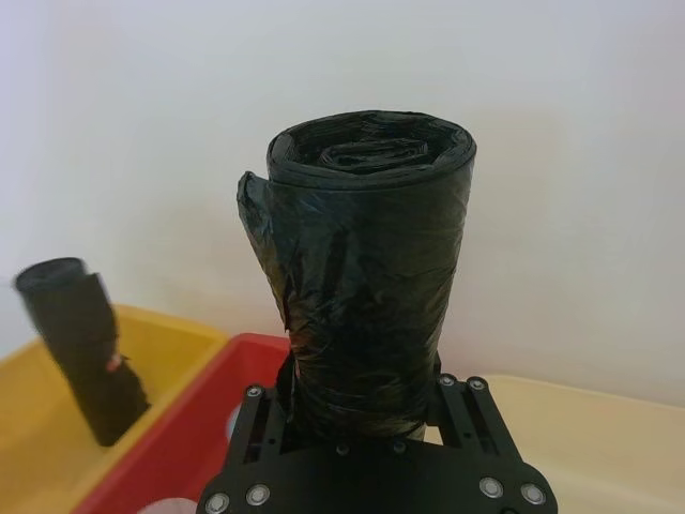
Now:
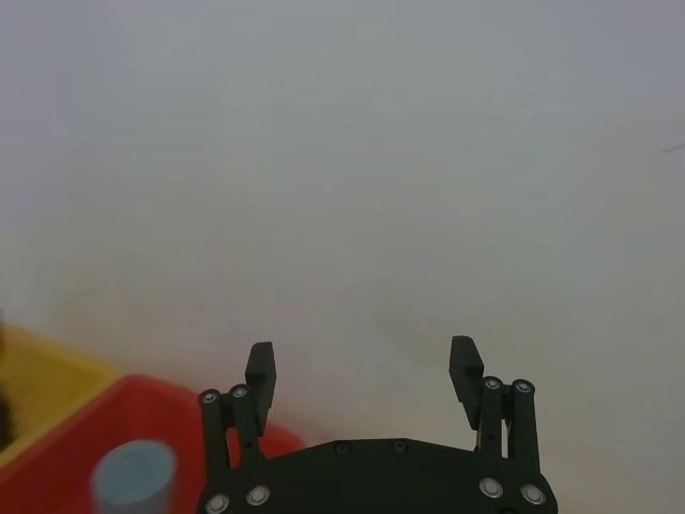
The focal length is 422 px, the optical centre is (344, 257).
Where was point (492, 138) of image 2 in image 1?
out of view
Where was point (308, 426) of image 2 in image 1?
[510, 363]
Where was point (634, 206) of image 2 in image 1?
out of view
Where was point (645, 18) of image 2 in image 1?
out of view
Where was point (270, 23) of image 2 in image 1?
out of view
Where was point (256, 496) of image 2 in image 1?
on the gripper
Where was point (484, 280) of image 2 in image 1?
out of view
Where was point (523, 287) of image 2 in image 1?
out of view
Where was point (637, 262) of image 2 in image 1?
out of view
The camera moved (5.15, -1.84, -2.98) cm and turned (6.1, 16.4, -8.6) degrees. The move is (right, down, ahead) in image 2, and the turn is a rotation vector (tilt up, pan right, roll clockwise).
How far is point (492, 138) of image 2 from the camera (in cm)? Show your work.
Match in image 1: out of view, so can't triangulate
Estimated depth ~ 26.3 cm
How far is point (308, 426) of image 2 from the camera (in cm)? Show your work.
Match in image 1: (510, 363)
Lens distortion: small
Corrected for the turn = (510, 363) rotated by (-6.1, -16.4, 8.6) degrees = (365, 418)
Disparity in x = 365 - 308 = 57 px
Pixels from centre = 365 - 344 = 21 px
Depth = (focal length * move right - pixels from centre * move ahead) / disparity = (422 * 5.15 - 21 * (-2.98)) / 57 = (2173.3 - (-62.58)) / 57 = 2235.88 / 57 = 39.2 cm
